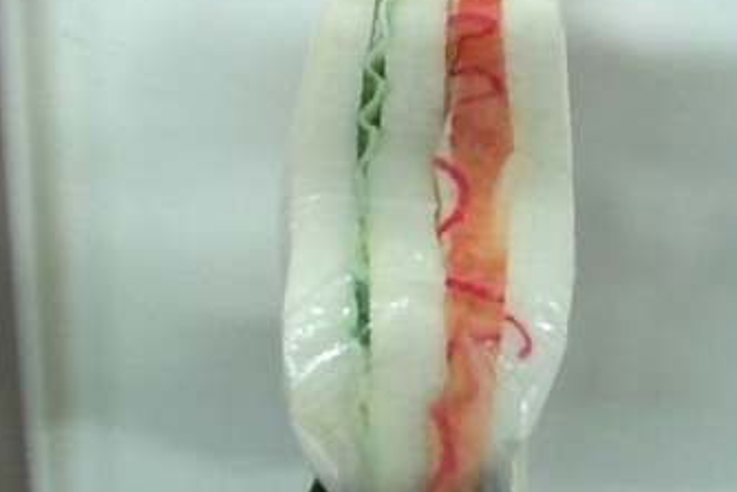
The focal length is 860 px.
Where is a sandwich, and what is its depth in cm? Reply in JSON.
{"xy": [429, 312], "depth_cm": 13.6}
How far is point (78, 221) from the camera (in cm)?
24.0
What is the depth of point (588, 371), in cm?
25.8
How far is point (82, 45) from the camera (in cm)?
22.4
